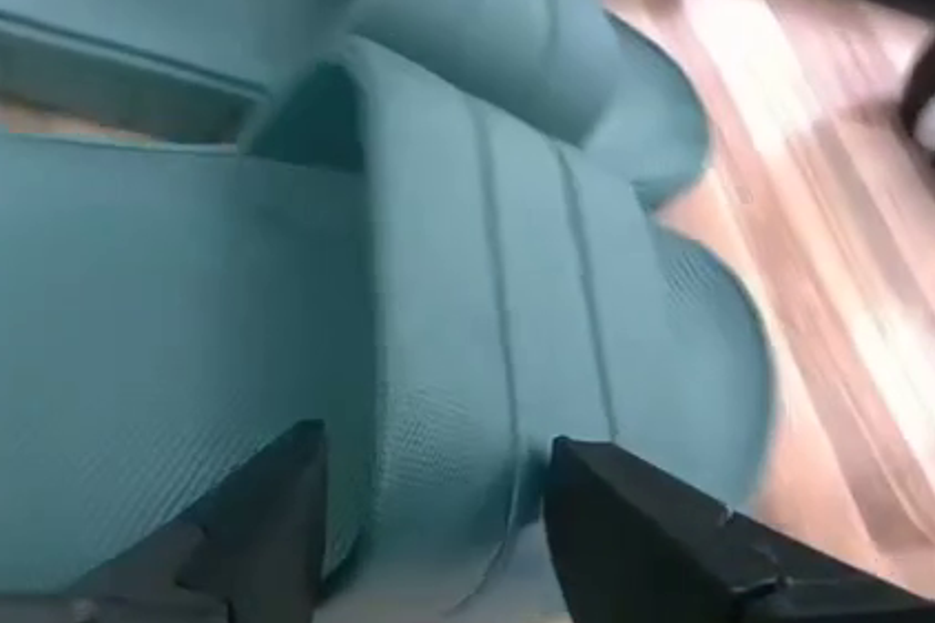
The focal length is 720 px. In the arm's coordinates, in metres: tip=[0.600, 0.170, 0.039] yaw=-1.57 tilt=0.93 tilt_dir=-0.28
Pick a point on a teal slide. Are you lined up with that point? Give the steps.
Teal slide: at (1, 327)
Spot straight below the gripper: (435, 445)
Gap right in the image: about -0.070 m
Gap up in the image: about 0.029 m
Image right, in the arm's axes = (cos(yaw), sin(yaw)) = (cos(-1.57), sin(-1.57)) = (0.001, -1.000)
Image up, in the arm's axes = (-sin(yaw), cos(yaw)) = (1.000, 0.001)
Move = gap right * image right + gap up * image up = -0.070 * (0.001, -1.000) + 0.029 * (1.000, 0.001) = (0.029, 0.070) m
Goal = tip + move = (0.600, 0.170) + (0.029, 0.070) = (0.629, 0.240) m
Distance to move = sqrt(0.029^2 + 0.070^2) = 0.076 m
Lined up (within 0.02 m)? 0.076 >= 0.02, so no
